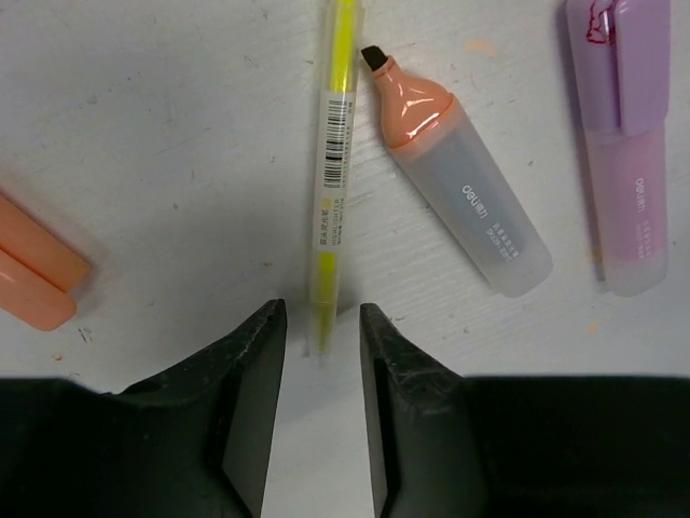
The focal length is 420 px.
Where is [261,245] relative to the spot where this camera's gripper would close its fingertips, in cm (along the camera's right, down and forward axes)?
(-1.9, -2.3, -1.0)

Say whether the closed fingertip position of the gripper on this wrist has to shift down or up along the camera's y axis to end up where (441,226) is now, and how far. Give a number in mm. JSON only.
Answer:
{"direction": "up", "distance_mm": 30}

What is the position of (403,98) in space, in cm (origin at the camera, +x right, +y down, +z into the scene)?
(1.8, -4.5, 11.5)

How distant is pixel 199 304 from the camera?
146mm

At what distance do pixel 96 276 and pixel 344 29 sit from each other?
0.105 m

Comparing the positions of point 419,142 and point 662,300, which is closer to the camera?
point 419,142

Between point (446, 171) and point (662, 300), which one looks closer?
point (446, 171)

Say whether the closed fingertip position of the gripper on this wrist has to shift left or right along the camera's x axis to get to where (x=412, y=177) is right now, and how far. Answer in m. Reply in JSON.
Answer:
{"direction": "right", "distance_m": 0.029}

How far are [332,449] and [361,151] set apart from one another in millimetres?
141

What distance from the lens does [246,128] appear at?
0.395ft

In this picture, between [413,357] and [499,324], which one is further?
[499,324]

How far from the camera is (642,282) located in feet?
0.547

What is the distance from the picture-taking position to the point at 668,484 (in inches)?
1.16

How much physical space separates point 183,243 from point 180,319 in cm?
3.0

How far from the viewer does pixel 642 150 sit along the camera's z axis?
0.134 m

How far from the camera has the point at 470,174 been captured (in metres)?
0.127

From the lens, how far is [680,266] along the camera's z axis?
0.185 m

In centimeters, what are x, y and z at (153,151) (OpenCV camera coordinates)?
(-5.2, -3.1, 11.9)

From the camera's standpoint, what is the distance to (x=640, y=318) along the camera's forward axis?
197mm

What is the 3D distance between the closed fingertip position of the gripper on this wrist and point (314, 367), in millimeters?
34

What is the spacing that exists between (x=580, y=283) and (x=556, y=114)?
7.6 cm

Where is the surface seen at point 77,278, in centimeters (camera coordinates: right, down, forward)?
(-7.6, 0.5, 12.2)

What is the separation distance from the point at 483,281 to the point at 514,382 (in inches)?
5.18

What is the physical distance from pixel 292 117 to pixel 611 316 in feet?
0.555

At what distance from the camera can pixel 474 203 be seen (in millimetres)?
132

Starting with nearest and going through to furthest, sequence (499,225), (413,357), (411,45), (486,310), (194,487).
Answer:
1. (194,487)
2. (413,357)
3. (411,45)
4. (499,225)
5. (486,310)

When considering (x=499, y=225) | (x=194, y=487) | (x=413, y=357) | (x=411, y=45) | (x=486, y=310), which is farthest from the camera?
(x=486, y=310)
